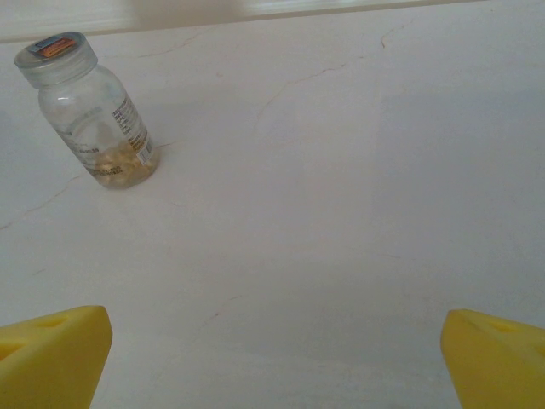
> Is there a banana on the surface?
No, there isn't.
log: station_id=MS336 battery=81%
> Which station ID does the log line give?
The log line gives the station ID as MS336.
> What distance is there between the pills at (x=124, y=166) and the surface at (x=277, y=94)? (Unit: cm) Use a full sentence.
As the crow flies, the pills at (x=124, y=166) to the surface at (x=277, y=94) is 14 cm.
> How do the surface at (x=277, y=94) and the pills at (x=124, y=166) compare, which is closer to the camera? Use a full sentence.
Of the surface at (x=277, y=94) and the pills at (x=124, y=166), the lower depth value goes to the pills at (x=124, y=166).
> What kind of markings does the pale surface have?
It has thin, brownish veins like those in marble.
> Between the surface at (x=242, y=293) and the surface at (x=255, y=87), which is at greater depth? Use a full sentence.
Comparing how far the surface at (x=242, y=293) and the surface at (x=255, y=87) are from the camera, the farther is the surface at (x=255, y=87).
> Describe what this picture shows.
A clear bottle with some yellowish pills at the bottom stands on a pale, veined surface, with two yellow gripper fingers at the lower corners.
